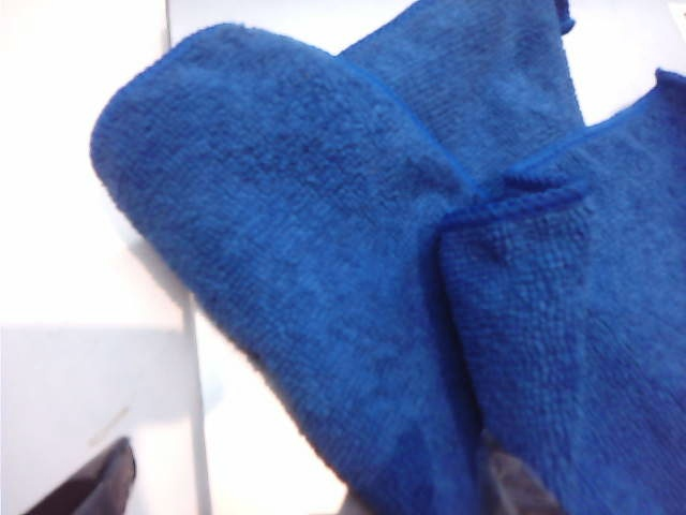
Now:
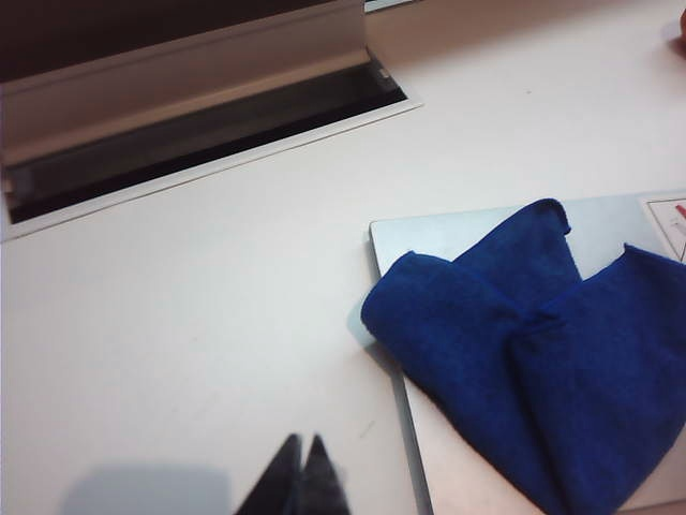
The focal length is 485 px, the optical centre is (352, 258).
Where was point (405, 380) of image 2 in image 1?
[199, 321]
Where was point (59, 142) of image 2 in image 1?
out of view
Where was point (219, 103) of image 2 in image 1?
out of view
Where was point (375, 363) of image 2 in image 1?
[152, 281]
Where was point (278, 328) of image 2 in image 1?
out of view
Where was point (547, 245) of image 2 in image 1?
[527, 49]
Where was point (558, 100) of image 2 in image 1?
out of view
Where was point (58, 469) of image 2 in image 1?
out of view
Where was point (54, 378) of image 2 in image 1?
out of view
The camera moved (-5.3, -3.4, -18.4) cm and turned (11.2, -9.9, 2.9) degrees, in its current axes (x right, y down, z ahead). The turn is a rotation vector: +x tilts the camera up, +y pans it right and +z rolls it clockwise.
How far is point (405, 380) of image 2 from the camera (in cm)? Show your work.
Match in image 1: (199, 321)
Lens distortion: small
With the camera's turn undone = (199, 321) rotated by (-11.2, 9.9, -2.9) degrees = (288, 423)
Shift in x = 288 − 405 = -117 px
Pixels from centre = 288 − 352 = -64 px
Depth = (focal length × move right − pixels from centre × move ahead) / shift = (485 × (-5.3) − (-64) × (-18.4)) / (-117) = (-2570.5 − 1177.6) / (-117) = -3748.1 / (-117) = 32.0 cm
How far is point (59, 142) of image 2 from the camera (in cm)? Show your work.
Match in image 1: out of view, so can't triangulate
Depth by eye ≈ 44.9 cm
